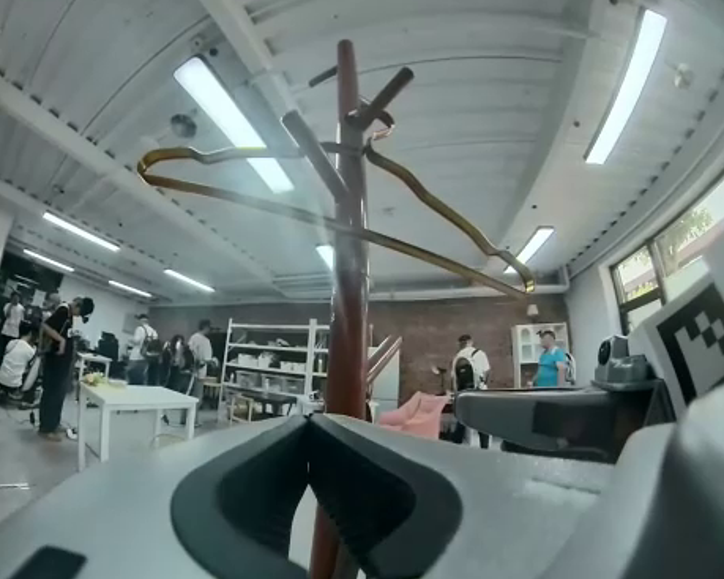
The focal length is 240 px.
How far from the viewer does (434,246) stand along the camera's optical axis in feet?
11.69

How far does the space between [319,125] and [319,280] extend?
10.068ft

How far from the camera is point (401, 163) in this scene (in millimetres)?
2091

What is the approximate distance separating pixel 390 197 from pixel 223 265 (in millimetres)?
3188

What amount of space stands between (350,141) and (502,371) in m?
4.55

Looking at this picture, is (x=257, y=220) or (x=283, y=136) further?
(x=257, y=220)

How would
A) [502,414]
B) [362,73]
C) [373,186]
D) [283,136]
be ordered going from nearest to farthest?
1. [502,414]
2. [362,73]
3. [283,136]
4. [373,186]

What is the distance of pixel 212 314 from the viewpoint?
463.8 cm

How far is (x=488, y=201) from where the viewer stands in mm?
2565

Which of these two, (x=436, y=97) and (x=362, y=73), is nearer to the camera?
(x=362, y=73)

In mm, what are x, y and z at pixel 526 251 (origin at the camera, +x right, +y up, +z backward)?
(2094, 473, -2840)

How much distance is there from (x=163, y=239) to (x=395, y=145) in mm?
3508

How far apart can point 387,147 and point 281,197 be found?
1.26 meters

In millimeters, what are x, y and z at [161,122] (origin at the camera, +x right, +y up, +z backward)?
(-1590, 1449, -1302)

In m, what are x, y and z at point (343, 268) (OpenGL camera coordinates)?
(-0.016, 0.017, -0.199)

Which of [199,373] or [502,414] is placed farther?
[199,373]

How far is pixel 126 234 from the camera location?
8.415ft

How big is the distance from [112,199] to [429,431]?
4.90 m

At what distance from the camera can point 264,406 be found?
10.589 feet

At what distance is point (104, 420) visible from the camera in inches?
30.97

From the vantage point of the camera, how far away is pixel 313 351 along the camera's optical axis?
403.6cm

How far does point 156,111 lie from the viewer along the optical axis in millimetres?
1195

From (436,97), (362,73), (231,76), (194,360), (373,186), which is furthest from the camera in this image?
(194,360)
